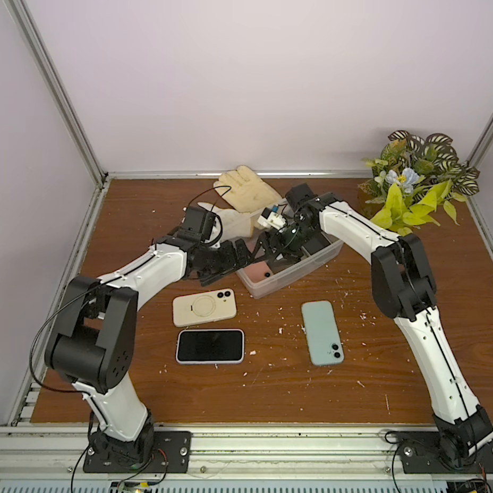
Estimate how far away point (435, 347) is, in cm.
65.9
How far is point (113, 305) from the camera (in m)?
0.488
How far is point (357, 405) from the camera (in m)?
0.812
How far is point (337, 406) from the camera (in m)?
0.807
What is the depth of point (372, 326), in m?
0.918
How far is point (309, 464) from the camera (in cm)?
74.3
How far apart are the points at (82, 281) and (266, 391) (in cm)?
50.1
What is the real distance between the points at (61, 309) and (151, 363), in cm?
43.5
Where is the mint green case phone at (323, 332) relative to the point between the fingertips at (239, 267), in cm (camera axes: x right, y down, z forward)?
19.9, 14.6, -4.2
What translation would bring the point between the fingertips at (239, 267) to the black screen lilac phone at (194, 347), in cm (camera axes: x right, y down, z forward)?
-10.2, 17.6, -5.5
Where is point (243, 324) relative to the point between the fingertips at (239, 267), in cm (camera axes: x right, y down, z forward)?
0.9, 13.4, -2.3
